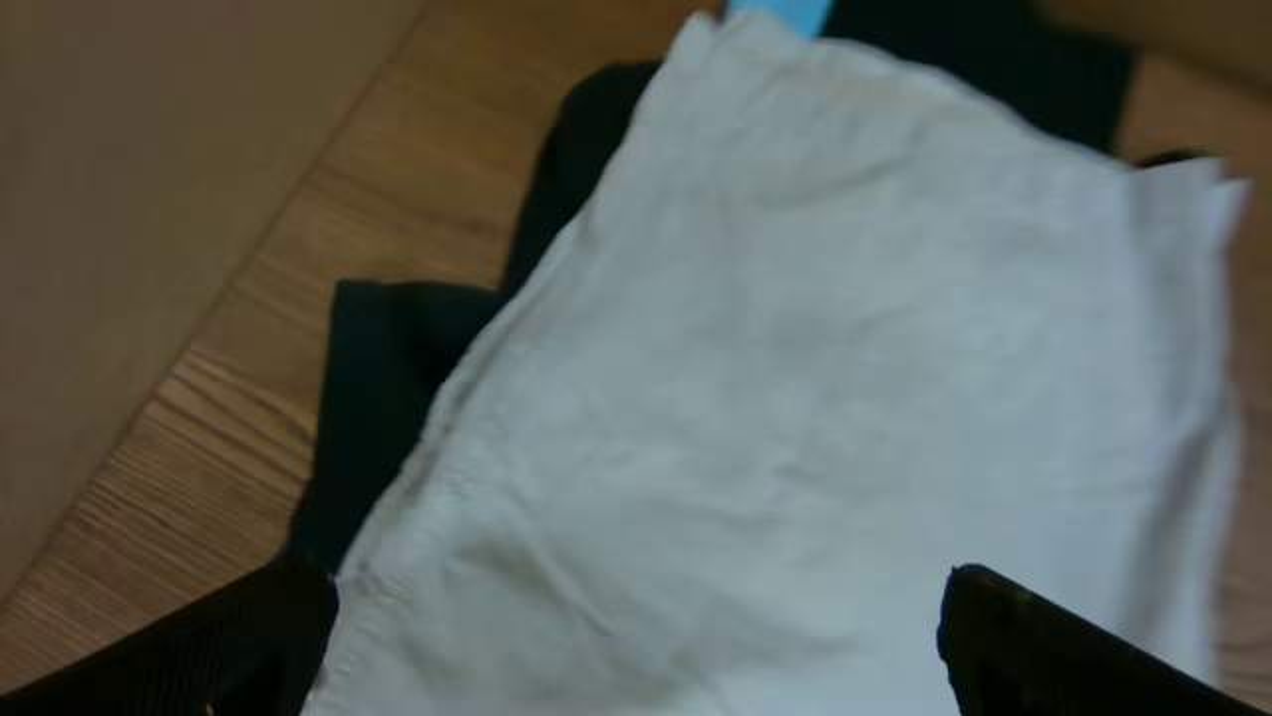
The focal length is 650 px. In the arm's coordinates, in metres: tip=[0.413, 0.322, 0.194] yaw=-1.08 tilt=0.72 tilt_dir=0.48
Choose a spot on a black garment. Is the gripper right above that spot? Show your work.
Black garment: at (404, 327)
Spot straight below the gripper: (634, 555)
Offset right in the image: about -0.107 m
Offset up in the image: about 0.099 m
Image right, in the arm's axes = (cos(yaw), sin(yaw)) = (cos(-1.08), sin(-1.08)) = (0.471, -0.882)
Image up, in the arm's axes = (-sin(yaw), cos(yaw)) = (0.882, 0.471)
Move = offset right * image right + offset up * image up = -0.107 * (0.471, -0.882) + 0.099 * (0.882, 0.471) = (0.037, 0.141) m
Target = tip + move = (0.413, 0.322) + (0.037, 0.141) = (0.450, 0.463) m
Distance to move = sqrt(0.037^2 + 0.141^2) = 0.146 m
Lined up (within 0.02 m)? 0.146 >= 0.02, so no
